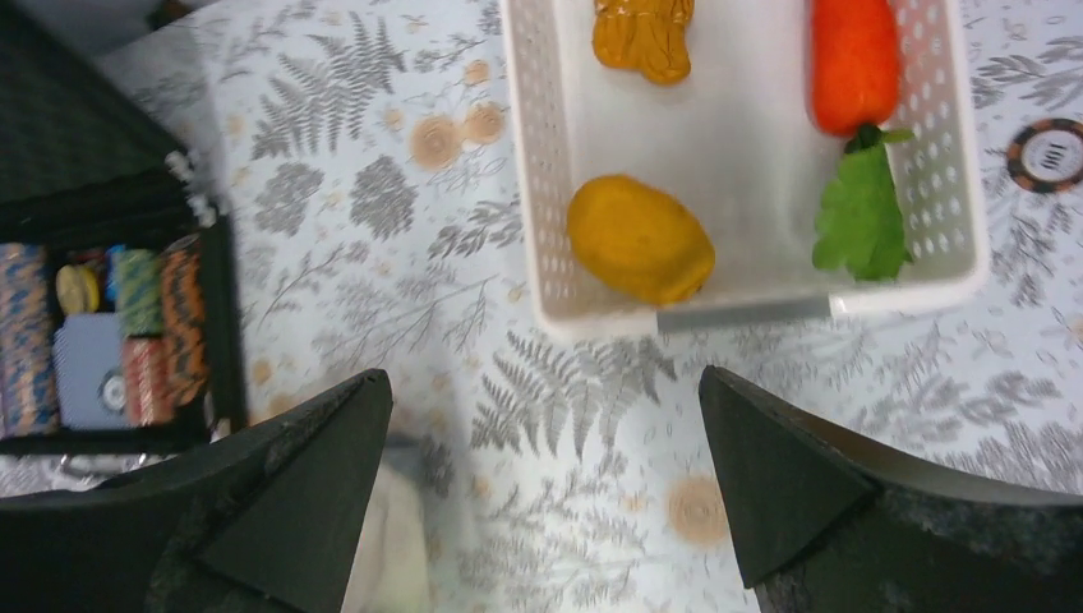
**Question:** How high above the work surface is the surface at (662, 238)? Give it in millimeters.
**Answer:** 57 mm

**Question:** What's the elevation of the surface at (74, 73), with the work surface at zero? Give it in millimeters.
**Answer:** 114 mm

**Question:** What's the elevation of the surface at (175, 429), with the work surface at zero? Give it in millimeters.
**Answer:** 27 mm

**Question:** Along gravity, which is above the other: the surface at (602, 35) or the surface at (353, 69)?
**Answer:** the surface at (602, 35)

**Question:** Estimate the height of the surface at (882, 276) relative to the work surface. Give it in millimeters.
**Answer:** 44 mm

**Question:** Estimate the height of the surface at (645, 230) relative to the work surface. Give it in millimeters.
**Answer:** 59 mm

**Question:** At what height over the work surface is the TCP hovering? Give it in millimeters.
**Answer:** 222 mm

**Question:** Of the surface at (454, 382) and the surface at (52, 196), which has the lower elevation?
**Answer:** the surface at (454, 382)

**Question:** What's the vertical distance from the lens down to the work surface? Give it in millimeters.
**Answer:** 364 mm

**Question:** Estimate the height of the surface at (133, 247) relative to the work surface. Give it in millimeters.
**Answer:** 34 mm

